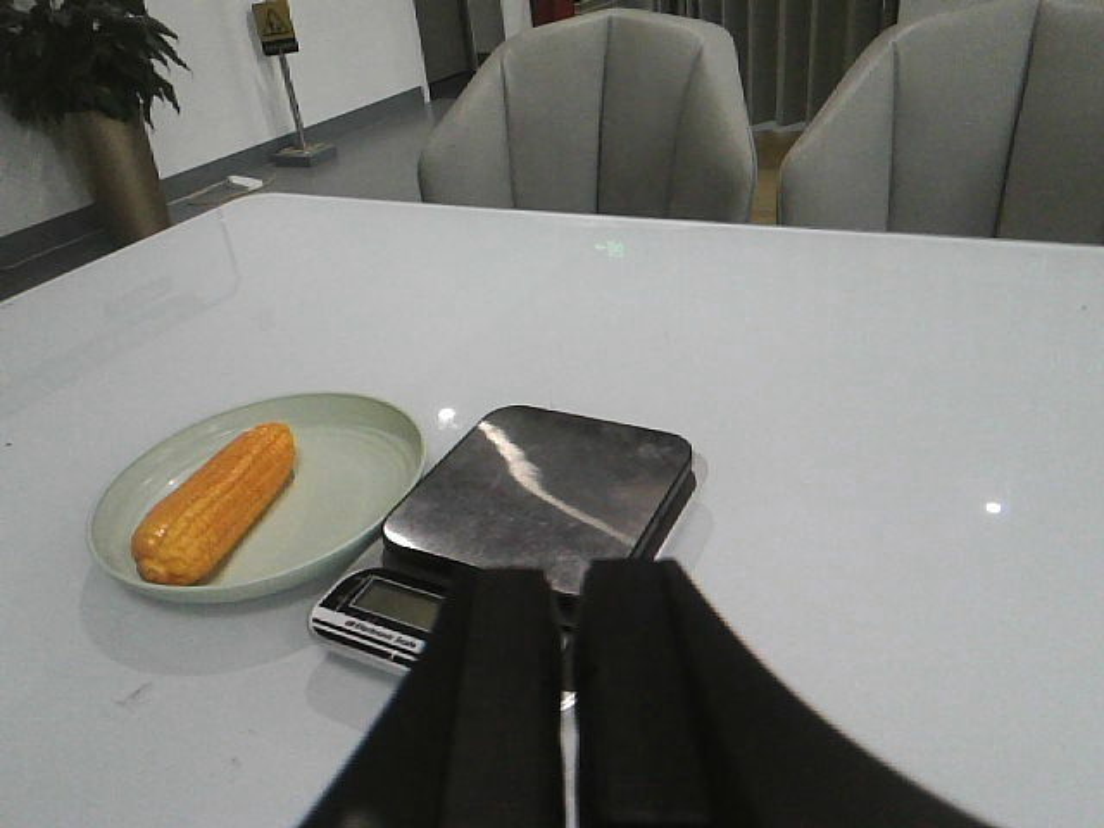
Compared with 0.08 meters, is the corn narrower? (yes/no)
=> Yes.
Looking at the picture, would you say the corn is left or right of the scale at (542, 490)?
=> left
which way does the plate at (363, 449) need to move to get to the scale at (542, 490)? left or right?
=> right
